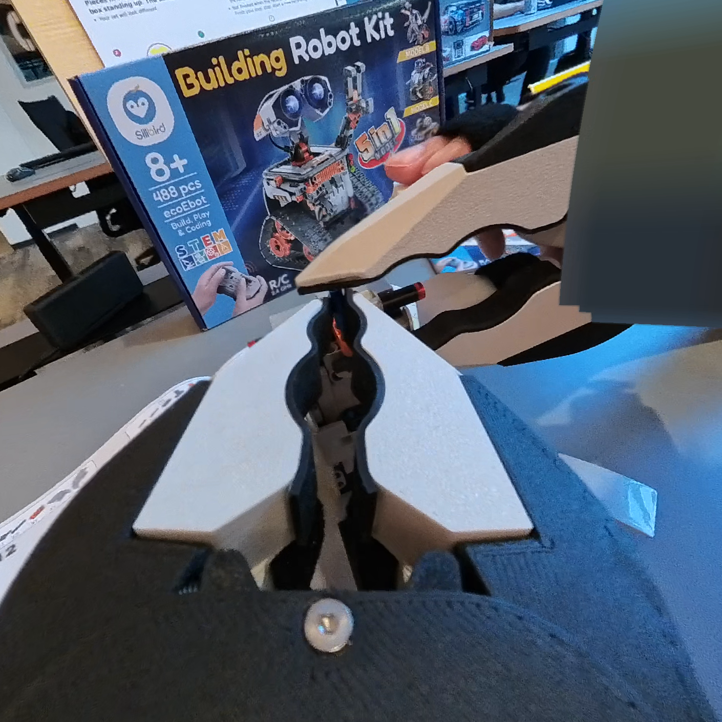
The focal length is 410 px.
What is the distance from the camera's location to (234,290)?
40.1 centimetres

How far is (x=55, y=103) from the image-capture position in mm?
1890

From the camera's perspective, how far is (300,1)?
44.0 cm

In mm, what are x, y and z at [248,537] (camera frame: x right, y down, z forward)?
(-18, 28, 67)

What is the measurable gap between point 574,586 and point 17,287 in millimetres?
3825

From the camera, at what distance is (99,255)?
3046 mm

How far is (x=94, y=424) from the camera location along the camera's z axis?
33.0 cm

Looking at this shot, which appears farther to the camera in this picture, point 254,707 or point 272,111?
point 272,111

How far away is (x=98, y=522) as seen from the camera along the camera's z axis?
6.5 centimetres

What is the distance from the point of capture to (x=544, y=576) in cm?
6.2

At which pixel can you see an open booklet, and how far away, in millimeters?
(9,537), 257 millimeters

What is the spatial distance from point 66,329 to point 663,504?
1.703 feet

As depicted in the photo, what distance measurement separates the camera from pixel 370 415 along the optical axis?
0.088 m

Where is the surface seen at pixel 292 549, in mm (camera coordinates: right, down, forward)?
(-36, 97, 218)

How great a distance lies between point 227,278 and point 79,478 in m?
0.205

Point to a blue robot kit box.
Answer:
(275, 165)

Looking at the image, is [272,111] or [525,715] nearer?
[525,715]

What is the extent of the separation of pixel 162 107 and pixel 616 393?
0.371 meters
